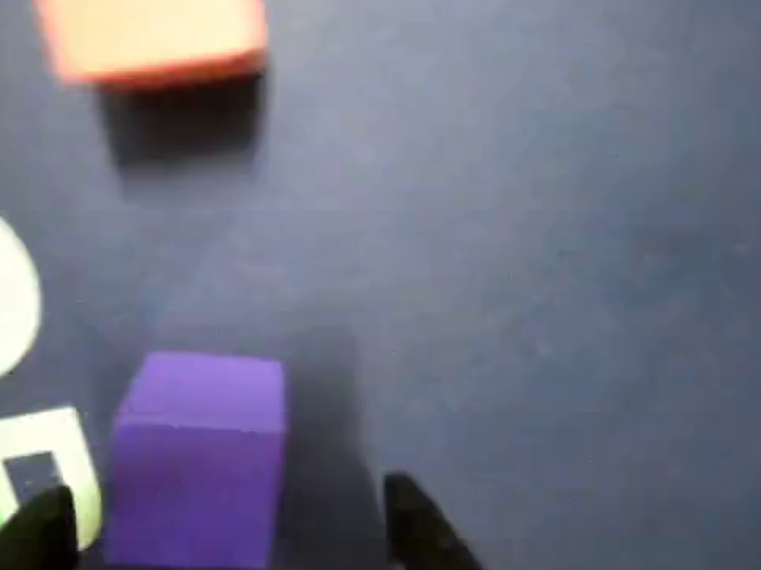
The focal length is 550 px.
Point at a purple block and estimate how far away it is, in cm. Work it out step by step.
Position in the image: (198, 458)
Edge pixels: (110, 455), (281, 467)
Apparent size = √((281 − 110)² + (467 − 455)²) = 171 px
True size ≈ 2.6 cm
Distance from the camera = focal length × true size / apparent size = 550 × 2.6 / 171 = 8.4 cm
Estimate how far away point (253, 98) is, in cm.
9.6
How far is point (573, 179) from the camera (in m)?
0.101
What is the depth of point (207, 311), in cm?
10.6
